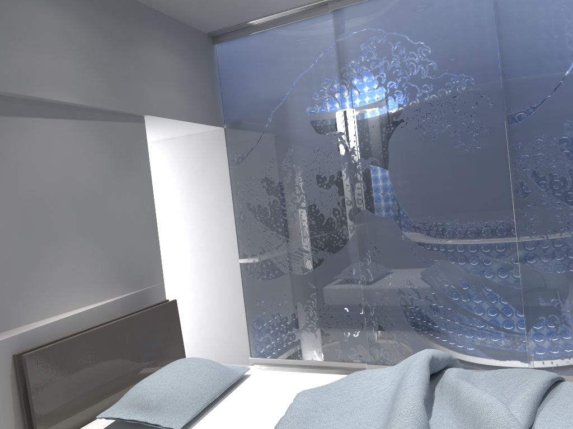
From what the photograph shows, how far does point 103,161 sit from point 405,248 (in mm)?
2068

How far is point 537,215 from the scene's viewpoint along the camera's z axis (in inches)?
122

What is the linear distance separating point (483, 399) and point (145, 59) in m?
2.77

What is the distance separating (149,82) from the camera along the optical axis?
3266mm

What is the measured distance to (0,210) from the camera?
2.30 meters

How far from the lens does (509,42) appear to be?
309 cm

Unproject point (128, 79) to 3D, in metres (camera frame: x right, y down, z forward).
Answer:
(-0.98, -0.84, 3.09)

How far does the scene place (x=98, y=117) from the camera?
2883mm

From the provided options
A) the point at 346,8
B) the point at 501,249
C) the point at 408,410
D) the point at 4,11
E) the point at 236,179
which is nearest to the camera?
the point at 408,410

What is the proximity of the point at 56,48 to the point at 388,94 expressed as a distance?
2098 millimetres

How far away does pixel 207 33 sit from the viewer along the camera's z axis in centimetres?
398

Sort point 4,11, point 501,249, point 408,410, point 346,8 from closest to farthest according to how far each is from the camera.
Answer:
point 408,410 < point 4,11 < point 501,249 < point 346,8

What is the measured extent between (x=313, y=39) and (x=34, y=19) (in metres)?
1.92

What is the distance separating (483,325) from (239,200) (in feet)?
6.72

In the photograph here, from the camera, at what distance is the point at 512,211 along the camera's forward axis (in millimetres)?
3177

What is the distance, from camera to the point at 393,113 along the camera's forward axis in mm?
3452

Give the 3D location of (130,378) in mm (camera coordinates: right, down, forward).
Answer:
(-825, 866, 2617)

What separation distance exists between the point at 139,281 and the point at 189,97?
4.73ft

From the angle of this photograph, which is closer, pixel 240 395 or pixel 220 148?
pixel 240 395

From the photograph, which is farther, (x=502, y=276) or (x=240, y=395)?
(x=502, y=276)

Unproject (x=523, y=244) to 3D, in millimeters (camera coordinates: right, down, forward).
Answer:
(1500, 193, 3141)

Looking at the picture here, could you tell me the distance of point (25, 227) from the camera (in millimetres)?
2406

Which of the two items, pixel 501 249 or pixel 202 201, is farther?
pixel 202 201
